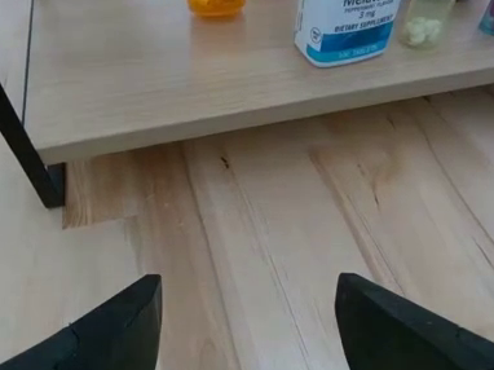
L/R of the yellowish bottle at pixel 211,5 w.r.t. gripper: Left
lateral gap from the gripper to the white bottle at pixel 345,16: Right 5.5 centimetres
the white bottle at pixel 345,16 forward offset from fingertips along the gripper's pointing direction: 14.6 centimetres
the yellowish bottle at pixel 211,5 approach-axis distance ahead of gripper: 20.9 centimetres
